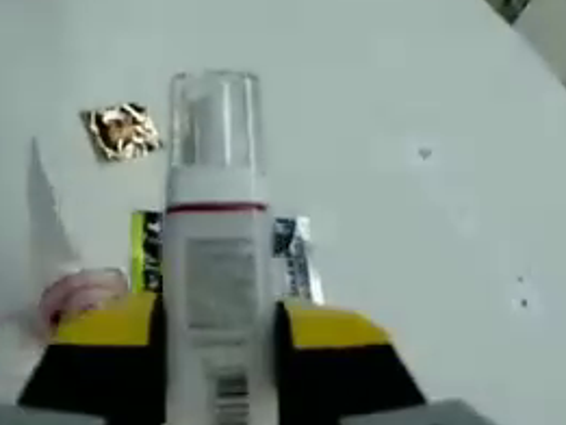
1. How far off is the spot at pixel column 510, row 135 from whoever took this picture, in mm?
645 mm.
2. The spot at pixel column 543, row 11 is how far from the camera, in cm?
180.2 cm.
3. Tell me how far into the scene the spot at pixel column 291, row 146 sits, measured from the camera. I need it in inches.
18.5 in.
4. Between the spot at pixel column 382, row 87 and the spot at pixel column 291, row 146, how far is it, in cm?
19.2 cm.
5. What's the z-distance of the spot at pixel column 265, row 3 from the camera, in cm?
58.7 cm.
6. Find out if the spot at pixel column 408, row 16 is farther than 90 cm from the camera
No.
